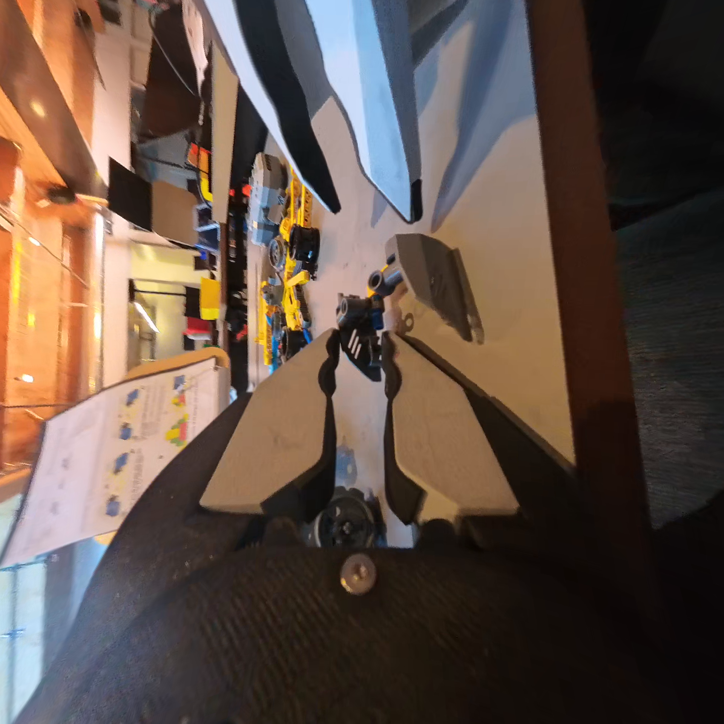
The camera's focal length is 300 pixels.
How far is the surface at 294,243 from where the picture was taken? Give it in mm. Approx. 269 mm.
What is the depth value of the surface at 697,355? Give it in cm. Approx. 53.1 cm.
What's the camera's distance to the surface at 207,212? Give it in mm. Approx. 1902 mm.
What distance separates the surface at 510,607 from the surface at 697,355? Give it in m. Approx. 0.746 m.
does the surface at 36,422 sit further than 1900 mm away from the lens Yep.
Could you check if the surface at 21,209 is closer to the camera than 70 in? Nope.
